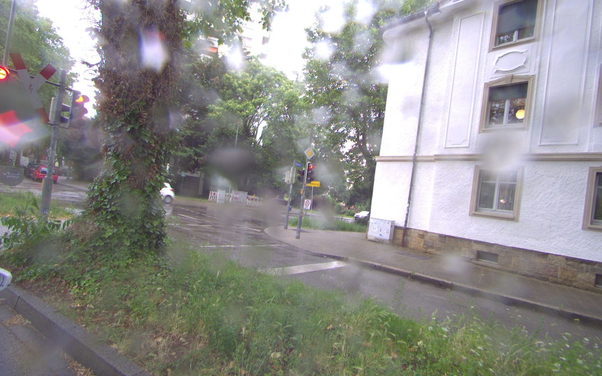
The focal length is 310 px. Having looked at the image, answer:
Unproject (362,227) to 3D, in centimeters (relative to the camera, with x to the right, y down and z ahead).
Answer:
(463, 226, 2372)

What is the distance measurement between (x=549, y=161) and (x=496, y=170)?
4.94 feet

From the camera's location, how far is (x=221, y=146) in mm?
32254

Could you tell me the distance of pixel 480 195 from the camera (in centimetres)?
1149

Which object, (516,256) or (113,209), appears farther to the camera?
(516,256)

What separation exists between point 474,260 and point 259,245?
25.2 ft

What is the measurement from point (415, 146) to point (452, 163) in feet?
6.50

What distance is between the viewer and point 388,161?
14473 mm

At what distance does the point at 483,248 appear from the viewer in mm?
10949

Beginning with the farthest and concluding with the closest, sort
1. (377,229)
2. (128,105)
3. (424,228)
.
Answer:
1. (377,229)
2. (424,228)
3. (128,105)

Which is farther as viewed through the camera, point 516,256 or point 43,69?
point 516,256

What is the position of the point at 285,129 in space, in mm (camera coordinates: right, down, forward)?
(-1960, -7337, 35504)

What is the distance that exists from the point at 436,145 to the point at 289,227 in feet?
29.4

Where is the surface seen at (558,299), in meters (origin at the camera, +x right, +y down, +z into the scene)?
(6.17, 2.38, 7.47)

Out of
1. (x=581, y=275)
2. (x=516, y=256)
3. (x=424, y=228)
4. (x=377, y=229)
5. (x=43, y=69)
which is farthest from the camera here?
(x=377, y=229)

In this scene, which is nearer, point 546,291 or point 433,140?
point 546,291

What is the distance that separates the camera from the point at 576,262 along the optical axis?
9132mm

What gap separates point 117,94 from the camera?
4.08 meters

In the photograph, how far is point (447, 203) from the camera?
1209 cm

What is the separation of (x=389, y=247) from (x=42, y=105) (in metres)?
12.0

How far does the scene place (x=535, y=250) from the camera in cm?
993

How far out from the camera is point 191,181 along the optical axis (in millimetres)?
48179

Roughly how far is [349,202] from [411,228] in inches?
2227
